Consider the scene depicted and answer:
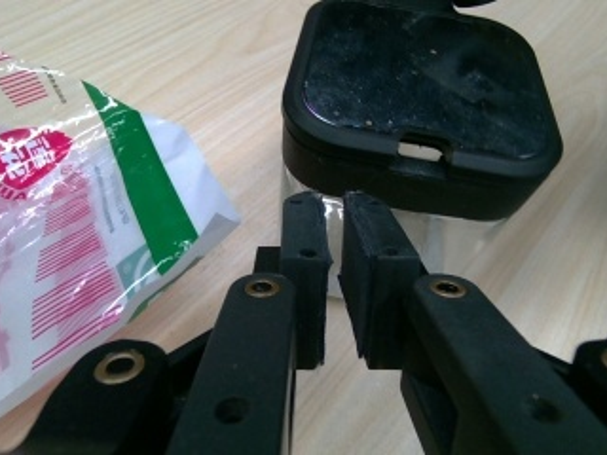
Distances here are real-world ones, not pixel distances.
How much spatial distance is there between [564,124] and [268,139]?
182 millimetres

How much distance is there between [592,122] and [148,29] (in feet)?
0.951

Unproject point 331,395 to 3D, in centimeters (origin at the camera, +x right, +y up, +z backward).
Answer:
(1.0, -6.1, -15.0)

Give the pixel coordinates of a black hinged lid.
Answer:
(418, 97)

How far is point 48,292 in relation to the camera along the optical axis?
0.098 metres

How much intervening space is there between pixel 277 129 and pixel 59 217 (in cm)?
13.6

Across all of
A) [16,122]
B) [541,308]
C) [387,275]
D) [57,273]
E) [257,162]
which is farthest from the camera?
[257,162]

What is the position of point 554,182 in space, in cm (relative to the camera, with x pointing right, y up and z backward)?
(13.6, 2.4, -22.2)

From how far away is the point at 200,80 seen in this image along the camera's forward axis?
245 mm

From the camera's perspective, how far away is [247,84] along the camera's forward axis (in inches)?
9.69

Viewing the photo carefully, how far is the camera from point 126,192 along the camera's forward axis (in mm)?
111

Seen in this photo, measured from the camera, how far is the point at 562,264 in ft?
0.629

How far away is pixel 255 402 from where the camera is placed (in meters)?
0.050

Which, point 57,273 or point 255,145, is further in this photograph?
point 255,145

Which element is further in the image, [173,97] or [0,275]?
[173,97]

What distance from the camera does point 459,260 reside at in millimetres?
188

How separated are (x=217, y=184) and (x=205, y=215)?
0.010 meters

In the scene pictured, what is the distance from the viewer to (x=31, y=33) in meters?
0.257
